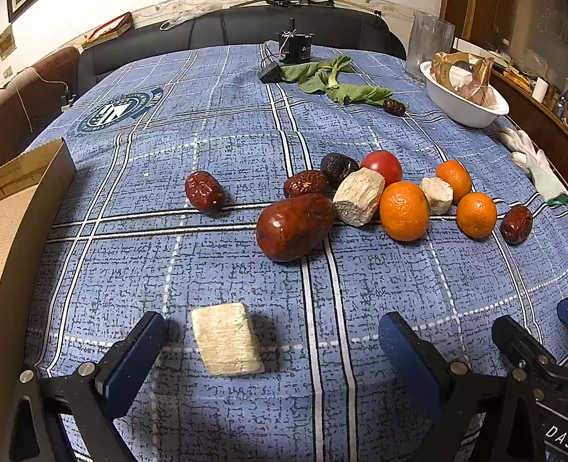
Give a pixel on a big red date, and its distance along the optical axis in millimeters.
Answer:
(295, 226), 119 millimeters

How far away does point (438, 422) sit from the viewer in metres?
0.041

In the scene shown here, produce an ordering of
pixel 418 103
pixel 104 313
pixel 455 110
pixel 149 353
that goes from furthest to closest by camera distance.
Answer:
pixel 418 103 > pixel 455 110 > pixel 104 313 > pixel 149 353

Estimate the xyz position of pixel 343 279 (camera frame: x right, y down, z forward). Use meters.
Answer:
(0.031, 0.025, 0.128)

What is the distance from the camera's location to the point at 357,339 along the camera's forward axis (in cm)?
10.8

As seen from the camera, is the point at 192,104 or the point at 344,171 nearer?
the point at 344,171

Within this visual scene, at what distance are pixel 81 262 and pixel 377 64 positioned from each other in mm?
566

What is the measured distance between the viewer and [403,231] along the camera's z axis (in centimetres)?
13.1

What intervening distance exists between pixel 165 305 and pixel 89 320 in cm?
5.1

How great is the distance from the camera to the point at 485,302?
11.7 centimetres

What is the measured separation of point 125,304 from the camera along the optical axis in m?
0.112

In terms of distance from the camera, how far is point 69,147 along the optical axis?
21.3 cm

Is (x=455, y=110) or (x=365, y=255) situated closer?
(x=365, y=255)

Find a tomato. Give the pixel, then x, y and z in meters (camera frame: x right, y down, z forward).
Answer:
[381,165], at (0.064, -0.043, 0.152)

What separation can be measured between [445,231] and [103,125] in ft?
1.264

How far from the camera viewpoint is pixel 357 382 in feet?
0.309

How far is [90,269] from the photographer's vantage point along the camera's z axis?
12.3cm

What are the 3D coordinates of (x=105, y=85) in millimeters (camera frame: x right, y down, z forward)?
(-361, -304, 356)

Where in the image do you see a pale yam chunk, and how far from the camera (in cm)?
[227, 343], 8.2 cm

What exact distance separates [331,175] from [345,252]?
52 mm
